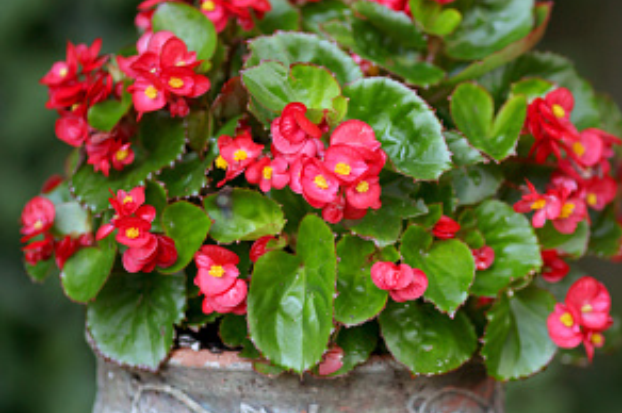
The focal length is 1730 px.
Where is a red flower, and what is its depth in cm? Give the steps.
Position in the image: (162, 73)
Edges: (139, 39), (188, 111)
Span in the image = √((188 - 139)² + (111 - 39)²) = 87 px
Real span ≈ 4.1 cm
Depth = focal length × real span / span in the image = 1730 × 4.1 / 87 = 81.5 cm
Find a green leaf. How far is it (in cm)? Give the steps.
Position in the image: (295, 299)
Edges: (280, 365), (314, 216)
Span in the image = √((314 - 280)² + (365 - 216)²) = 153 px
Real span ≈ 7.0 cm
Depth = focal length × real span / span in the image = 1730 × 7.0 / 153 = 79.2 cm
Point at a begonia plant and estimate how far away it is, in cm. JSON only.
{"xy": [337, 171], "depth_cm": 77.8}
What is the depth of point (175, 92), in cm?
81.4
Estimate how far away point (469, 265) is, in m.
0.801
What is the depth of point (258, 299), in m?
0.795
